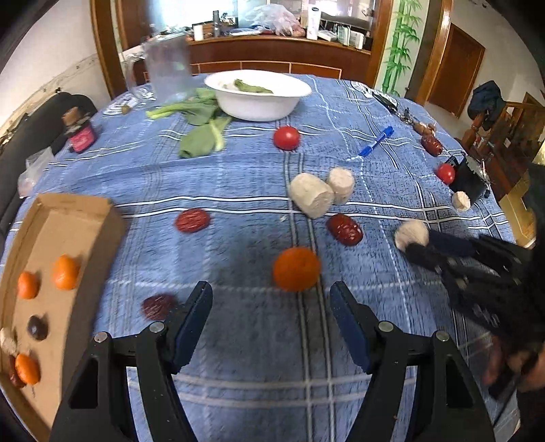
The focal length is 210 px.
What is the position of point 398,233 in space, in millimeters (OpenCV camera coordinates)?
(113, 4, 162)

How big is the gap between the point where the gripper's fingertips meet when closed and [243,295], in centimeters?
2.7

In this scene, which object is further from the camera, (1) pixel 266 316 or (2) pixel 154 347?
(1) pixel 266 316

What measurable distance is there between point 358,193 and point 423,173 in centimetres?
13.1

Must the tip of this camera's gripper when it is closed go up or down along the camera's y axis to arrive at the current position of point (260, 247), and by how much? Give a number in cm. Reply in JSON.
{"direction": "up", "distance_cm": 2.0}

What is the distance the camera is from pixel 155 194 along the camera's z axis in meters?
0.195

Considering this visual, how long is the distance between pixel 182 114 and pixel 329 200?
0.906 feet

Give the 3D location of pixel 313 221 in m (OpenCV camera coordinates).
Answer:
(0.036, -0.006, 0.182)

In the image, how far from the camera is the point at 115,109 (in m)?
0.329

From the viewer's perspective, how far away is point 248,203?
0.624ft

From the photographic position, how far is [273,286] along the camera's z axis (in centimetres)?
14.9

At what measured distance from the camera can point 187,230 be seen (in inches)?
6.40

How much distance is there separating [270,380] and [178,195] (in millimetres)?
181

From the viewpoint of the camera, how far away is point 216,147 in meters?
0.228

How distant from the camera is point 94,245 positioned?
12.1 centimetres

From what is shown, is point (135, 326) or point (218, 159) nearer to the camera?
point (135, 326)

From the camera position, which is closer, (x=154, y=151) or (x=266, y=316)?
(x=266, y=316)

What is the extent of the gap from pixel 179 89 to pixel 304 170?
270mm

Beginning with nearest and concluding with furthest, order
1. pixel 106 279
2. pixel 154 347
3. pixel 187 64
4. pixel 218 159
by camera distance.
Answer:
pixel 154 347, pixel 106 279, pixel 218 159, pixel 187 64

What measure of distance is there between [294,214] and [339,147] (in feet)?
0.391

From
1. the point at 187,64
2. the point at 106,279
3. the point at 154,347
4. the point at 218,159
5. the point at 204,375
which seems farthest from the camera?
the point at 187,64

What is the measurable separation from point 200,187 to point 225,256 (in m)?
0.083

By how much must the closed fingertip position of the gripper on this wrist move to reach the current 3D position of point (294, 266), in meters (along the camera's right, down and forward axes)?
(0.015, -0.011, 0.002)

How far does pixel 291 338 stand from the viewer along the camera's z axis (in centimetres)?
12.9

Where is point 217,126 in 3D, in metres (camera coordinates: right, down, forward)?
(-0.074, -0.138, 0.253)

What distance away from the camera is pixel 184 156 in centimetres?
21.4

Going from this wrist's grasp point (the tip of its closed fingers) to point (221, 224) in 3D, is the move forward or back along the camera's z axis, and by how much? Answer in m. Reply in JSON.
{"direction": "forward", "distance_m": 0.044}
